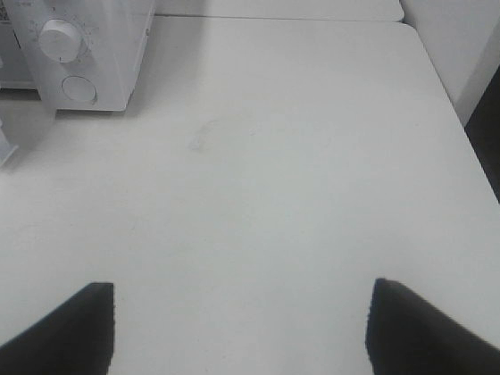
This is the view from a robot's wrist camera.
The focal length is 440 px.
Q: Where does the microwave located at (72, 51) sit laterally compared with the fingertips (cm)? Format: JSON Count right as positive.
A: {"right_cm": -15.6}
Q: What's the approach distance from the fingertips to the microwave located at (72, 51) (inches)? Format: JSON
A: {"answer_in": 14.1}
